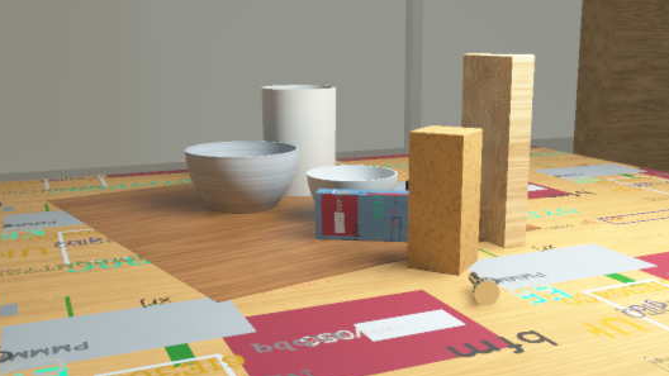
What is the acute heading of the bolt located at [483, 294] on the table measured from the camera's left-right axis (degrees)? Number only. 85
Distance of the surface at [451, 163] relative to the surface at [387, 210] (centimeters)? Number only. 12.5
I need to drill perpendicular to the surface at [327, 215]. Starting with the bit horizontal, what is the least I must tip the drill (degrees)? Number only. 0
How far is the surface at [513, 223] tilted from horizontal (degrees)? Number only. 90
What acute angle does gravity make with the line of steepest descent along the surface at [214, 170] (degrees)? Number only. 8
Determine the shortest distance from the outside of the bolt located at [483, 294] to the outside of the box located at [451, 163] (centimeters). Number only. 3.0
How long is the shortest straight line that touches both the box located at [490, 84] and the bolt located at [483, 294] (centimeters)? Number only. 11.7
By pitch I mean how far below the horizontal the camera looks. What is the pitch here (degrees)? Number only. 11
